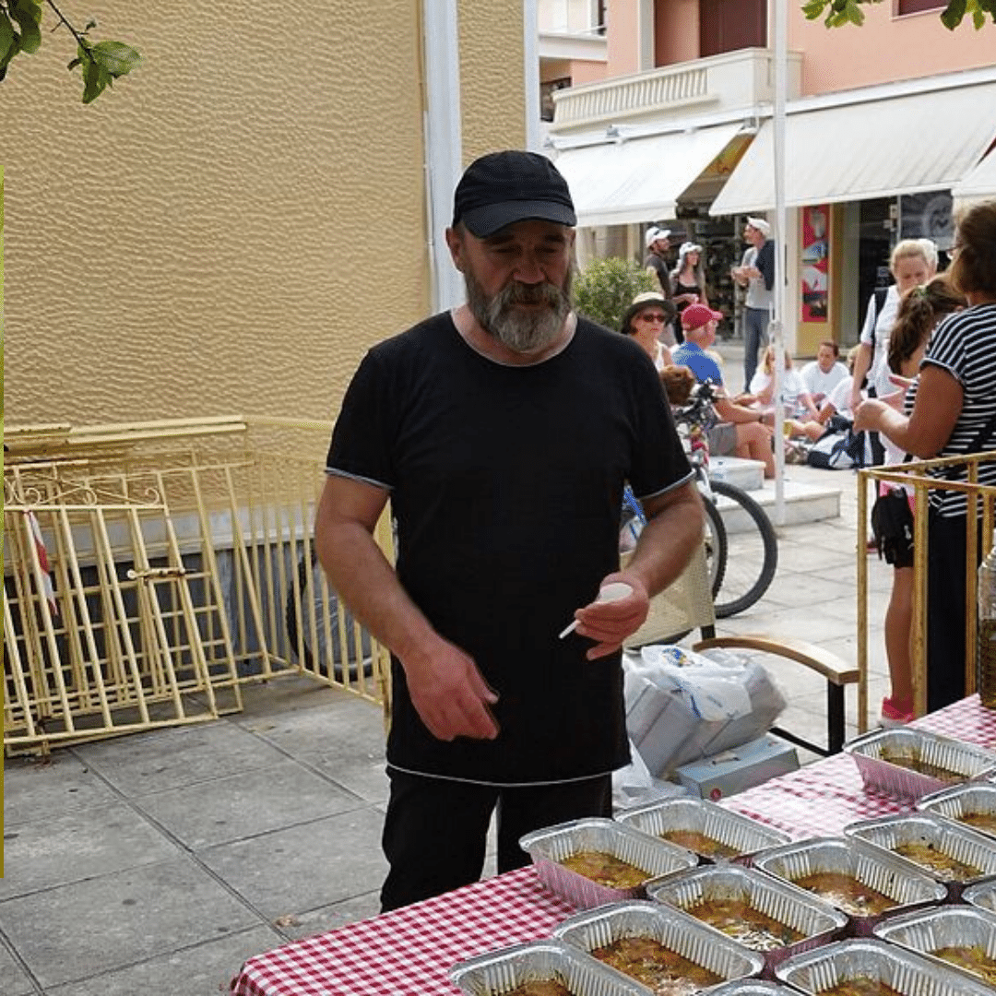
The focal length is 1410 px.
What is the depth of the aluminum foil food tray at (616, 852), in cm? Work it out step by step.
Opposite edges: (544, 885), (688, 851)
Actual span ≈ 23.2 cm
Apparent span = √((688 - 544)² + (885 - 851)²) = 148 px
Distance = focal length · actual span / apparent span = 1410 · 23.2 / 148 = 221.0 cm
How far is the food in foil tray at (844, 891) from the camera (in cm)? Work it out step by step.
Opposite edges: (792, 880), (895, 904)
Actual span ≈ 15.8 cm
Apparent span = √((895 - 792)² + (904 - 880)²) = 106 px
Distance = focal length · actual span / apparent span = 1410 · 15.8 / 106 = 210.2 cm
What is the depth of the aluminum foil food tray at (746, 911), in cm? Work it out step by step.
Opposite edges: (647, 886), (845, 928)
Actual span ≈ 29.2 cm
Apparent span = √((845 - 647)² + (928 - 886)²) = 202 px
Distance = focal length · actual span / apparent span = 1410 · 29.2 / 202 = 203.8 cm
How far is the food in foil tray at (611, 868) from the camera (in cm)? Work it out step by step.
Opposite edges: (559, 861), (651, 877)
Actual span ≈ 14.4 cm
Apparent span = √((651 - 559)² + (877 - 861)²) = 93 px
Distance = focal length · actual span / apparent span = 1410 · 14.4 / 93 = 218.3 cm
